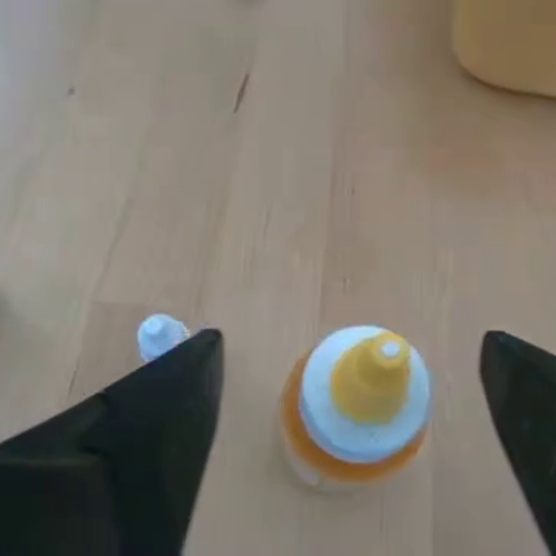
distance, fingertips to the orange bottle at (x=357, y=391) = 1.4 cm
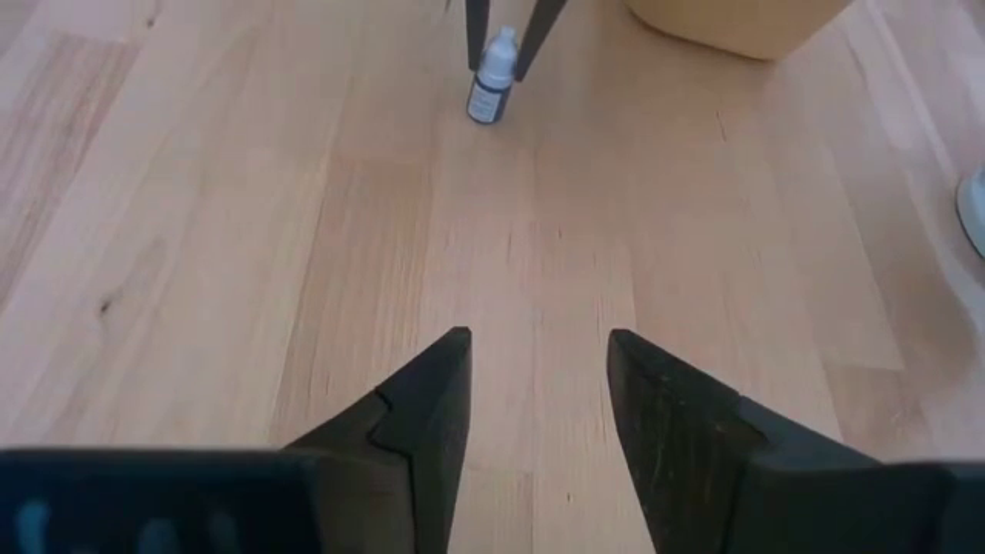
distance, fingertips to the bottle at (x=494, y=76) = 16.0 cm
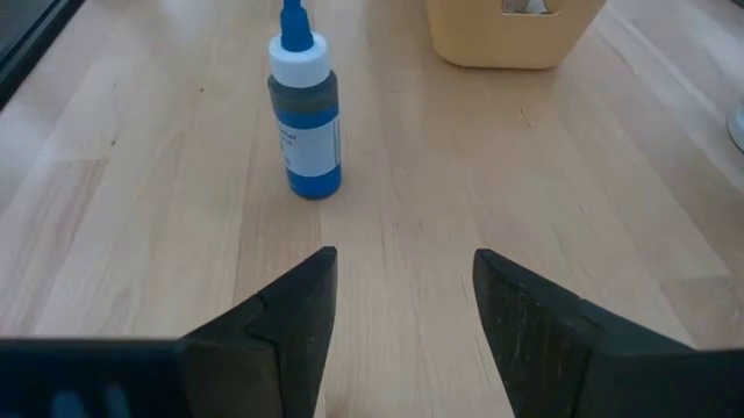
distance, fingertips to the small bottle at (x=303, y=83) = 11.2 cm
